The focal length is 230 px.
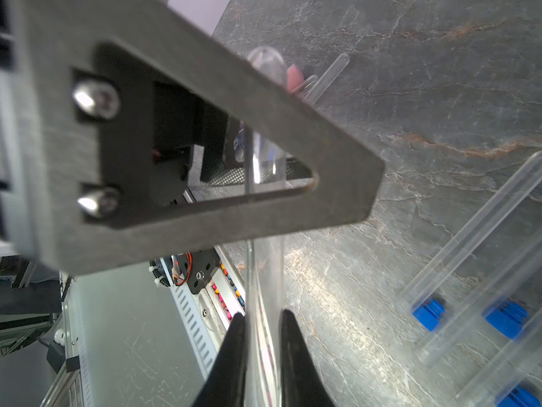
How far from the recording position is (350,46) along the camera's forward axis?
0.28 metres

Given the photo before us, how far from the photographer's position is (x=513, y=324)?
167mm

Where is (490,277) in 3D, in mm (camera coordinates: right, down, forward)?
(165, 52, 181)

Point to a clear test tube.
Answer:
(263, 274)

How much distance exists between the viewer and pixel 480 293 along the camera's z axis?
0.601ft

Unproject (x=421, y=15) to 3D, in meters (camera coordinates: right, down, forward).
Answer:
(0.153, -0.180, 0.238)

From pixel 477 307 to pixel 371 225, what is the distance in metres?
0.09

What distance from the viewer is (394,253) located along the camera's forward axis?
21.8cm

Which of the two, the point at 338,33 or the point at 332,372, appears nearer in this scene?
the point at 332,372

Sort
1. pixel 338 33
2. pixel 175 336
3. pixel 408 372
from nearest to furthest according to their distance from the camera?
pixel 408 372 < pixel 338 33 < pixel 175 336

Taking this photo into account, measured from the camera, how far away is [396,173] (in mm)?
227

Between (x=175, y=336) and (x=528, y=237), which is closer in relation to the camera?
(x=528, y=237)

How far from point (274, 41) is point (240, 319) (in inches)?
14.94

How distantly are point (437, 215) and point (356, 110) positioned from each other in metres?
0.13

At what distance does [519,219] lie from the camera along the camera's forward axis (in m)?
0.18

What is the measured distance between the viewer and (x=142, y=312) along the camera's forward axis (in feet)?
1.41

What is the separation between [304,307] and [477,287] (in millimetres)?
149

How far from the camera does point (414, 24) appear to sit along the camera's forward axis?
0.24 metres
